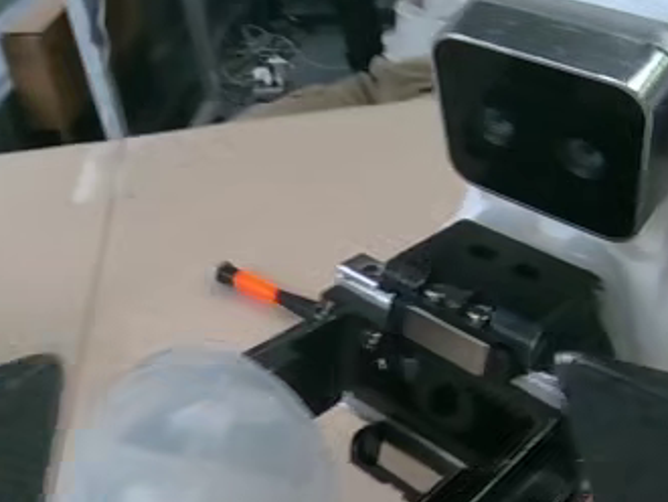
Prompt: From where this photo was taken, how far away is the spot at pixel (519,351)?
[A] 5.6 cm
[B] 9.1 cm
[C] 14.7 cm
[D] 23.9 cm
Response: C

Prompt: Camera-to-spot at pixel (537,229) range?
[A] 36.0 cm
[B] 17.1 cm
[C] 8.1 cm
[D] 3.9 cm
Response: B

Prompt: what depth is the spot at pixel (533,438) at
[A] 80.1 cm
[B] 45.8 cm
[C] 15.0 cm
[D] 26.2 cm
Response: C

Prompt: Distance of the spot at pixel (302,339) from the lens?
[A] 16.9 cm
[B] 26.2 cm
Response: A

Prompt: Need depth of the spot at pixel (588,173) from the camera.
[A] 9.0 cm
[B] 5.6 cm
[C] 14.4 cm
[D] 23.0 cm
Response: C

